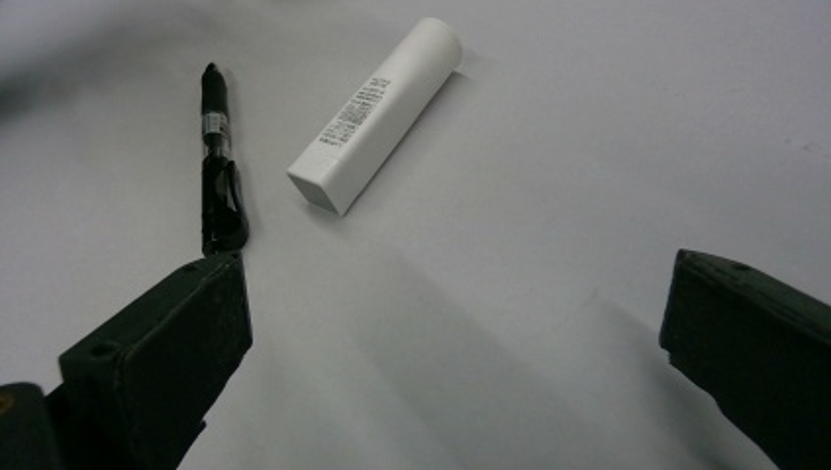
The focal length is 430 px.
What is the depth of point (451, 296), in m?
0.128
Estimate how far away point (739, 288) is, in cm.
6.4
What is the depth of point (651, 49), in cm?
16.7
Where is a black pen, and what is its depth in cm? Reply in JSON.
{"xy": [224, 220], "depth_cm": 15.8}
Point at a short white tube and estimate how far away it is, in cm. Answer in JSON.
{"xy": [342, 159], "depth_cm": 14.6}
